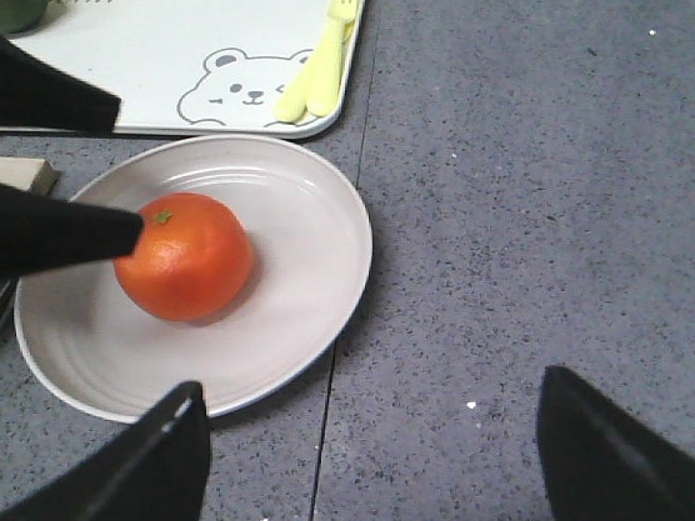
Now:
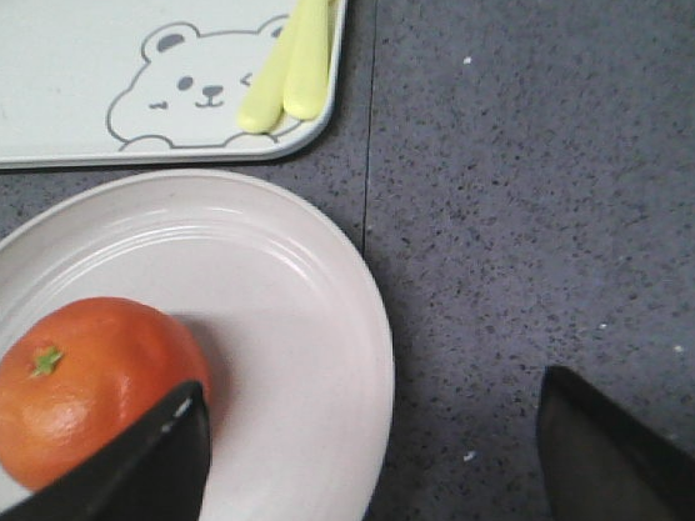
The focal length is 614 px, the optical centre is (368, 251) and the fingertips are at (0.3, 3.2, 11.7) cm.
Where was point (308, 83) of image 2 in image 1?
[324, 93]
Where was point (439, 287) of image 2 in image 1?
[404, 222]
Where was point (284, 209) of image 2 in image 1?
[306, 164]
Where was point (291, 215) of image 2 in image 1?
[311, 168]
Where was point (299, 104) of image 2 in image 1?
[317, 105]
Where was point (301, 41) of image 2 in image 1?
[321, 66]
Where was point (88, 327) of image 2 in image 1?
[187, 203]
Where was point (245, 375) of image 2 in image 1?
[271, 265]
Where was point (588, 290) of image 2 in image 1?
[499, 228]
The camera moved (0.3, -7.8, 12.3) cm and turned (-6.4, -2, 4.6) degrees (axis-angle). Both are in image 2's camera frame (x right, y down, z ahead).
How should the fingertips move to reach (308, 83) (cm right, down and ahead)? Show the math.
In image 1: (324, 93)
Lens distortion: small
With the camera's turn undone = (324, 93) rotated by (6.4, 2, -4.6) degrees = (329, 21)
Disparity in y = 21 - 83 = -62 px
Pixels from centre = 21 - 251 = -230 px
Depth = (focal length * move down - pixels from centre * move ahead) / disparity = (614 * (-7.8) - (-230) * 12.3) / (-62) = (-4789.2 - (-2829)) / (-62) = -1960.2 / (-62) = 31.6 cm
Right of the camera = (x - centre x) * depth / focal length = (308 - 368) * 31.6 / 614 = -3.1 cm
Down from the camera = (y - centre y) * depth / focal length = (83 - 251) * 31.6 / 614 = -8.6 cm
Offset = (right, down, depth) - fingertips = (-3.1, -8.6, 31.6) - (0.3, 3.2, 11.7) = (-3.4, -11.8, 19.9) cm
Between the fingers? no
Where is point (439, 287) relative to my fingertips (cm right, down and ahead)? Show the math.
In image 1: (404, 222)
Lens distortion: small
With the camera's turn undone = (404, 222) rotated by (6.4, 2, -4.6) degrees = (421, 149)
Disparity in y = 149 - 287 = -138 px
Pixels from centre = 149 - 251 = -102 px
Depth = (focal length * move down - pixels from centre * move ahead) / disparity = (614 * (-7.8) - (-102) * 12.3) / (-138) = (-4789.2 - (-1254.6)) / (-138) = -3534.6 / (-138) = 25.6 cm
Right of the camera = (x - centre x) * depth / focal length = (439 - 368) * 25.6 / 614 = 3.0 cm
Down from the camera = (y - centre y) * depth / focal length = (287 - 251) * 25.6 / 614 = 1.5 cm
Offset = (right, down, depth) - fingertips = (3.0, 1.5, 25.6) - (0.3, 3.2, 11.7) = (2.7, -1.7, 13.9) cm
Between the fingers? no
